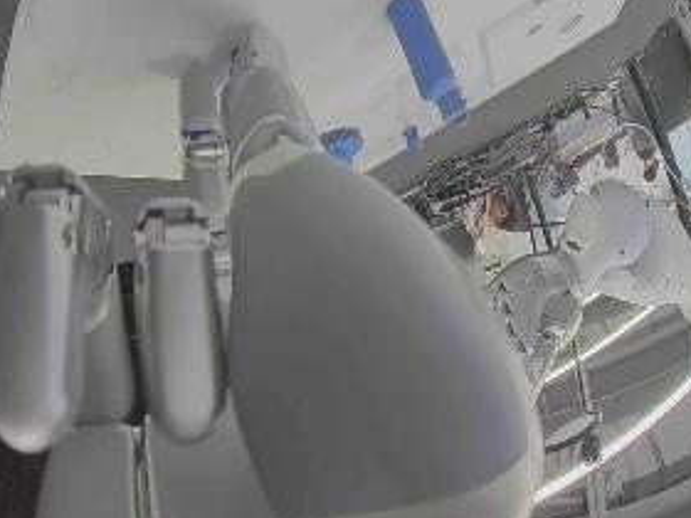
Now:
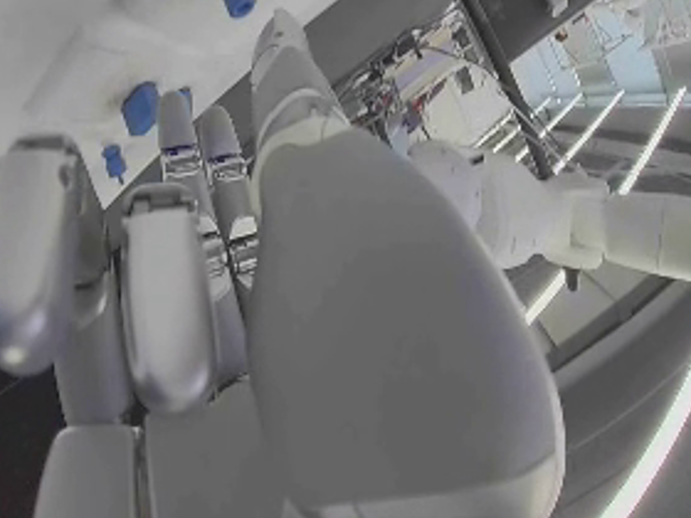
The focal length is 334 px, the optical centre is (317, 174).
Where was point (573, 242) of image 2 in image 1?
out of view
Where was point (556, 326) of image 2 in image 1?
[670, 441]
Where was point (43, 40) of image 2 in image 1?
[446, 36]
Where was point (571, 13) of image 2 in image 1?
out of view
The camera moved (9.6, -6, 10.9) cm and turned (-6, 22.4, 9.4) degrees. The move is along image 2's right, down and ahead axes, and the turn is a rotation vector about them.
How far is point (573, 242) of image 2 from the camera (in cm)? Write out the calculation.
In image 1: out of view, so can't triangulate
Depth: about 40.5 cm
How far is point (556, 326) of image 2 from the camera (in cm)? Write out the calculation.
In image 1: (670, 441)
Lens distortion: too large to triangulate
Depth: about 334.3 cm
